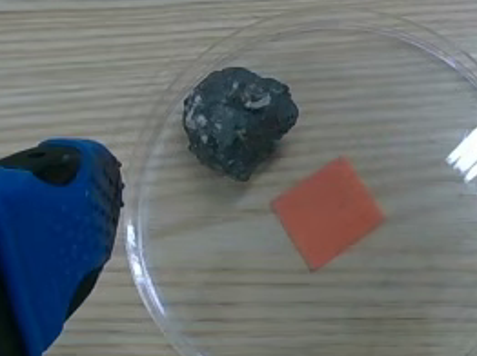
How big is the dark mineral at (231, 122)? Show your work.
Actual span ≈ 2.4 cm
Edge pixels: (202, 163), (264, 76)
Span in the image = √((264 - 202)² + (163 - 76)²) = 107 px
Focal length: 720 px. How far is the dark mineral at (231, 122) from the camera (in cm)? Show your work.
Distance from the camera = focal length · actual span / span in the image = 720 · 2.4 / 107 = 16.1 cm
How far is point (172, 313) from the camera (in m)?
0.163
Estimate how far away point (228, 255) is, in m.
0.166
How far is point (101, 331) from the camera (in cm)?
16.3
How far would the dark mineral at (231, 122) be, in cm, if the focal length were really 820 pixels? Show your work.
Distance from the camera = focal length · actual span / span in the image = 820 · 2.4 / 107 = 18.4 cm
